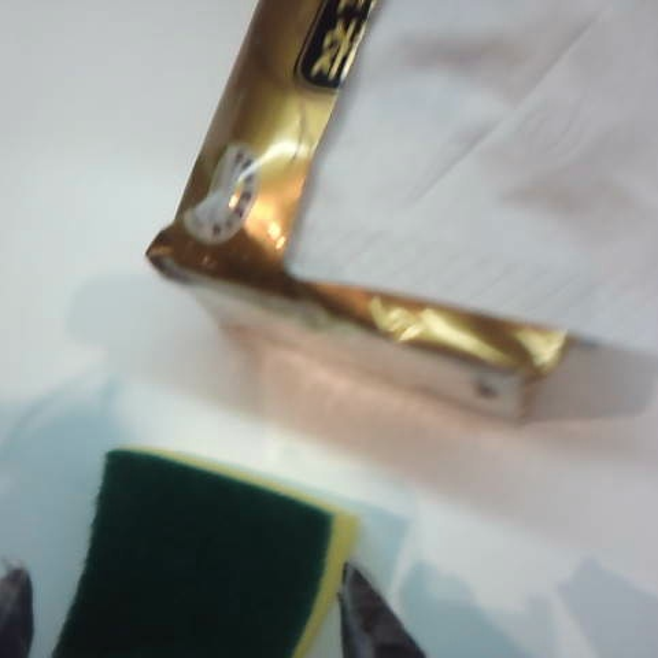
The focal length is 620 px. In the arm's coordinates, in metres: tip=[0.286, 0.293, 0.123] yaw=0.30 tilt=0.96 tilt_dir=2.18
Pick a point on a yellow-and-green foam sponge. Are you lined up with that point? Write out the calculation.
Yellow-and-green foam sponge: pixel (206, 562)
Going straight down, the gripper lands at: (313, 565)
Gap right in the picture ≈ -0.028 m
Gap up in the picture ≈ 0.000 m
Picture right, in the arm's axes = (cos(yaw), sin(yaw)) = (cos(0.30), sin(0.30)) = (0.955, 0.296)
Picture up, in the arm's axes = (-sin(yaw), cos(yaw)) = (-0.296, 0.955)
Move = gap right × picture right + gap up × picture up = -0.028 × (0.955, 0.296) + 0.000 × (-0.296, 0.955) = (-0.027, -0.008) m
Target = tip + move = (0.286, 0.293) + (-0.027, -0.008) = (0.259, 0.285) m
Distance to move = √((-0.027)² + (-0.008)²) = 0.028 m
Lined up (within 0.02 m)? 0.028 ≥ 0.02, so no
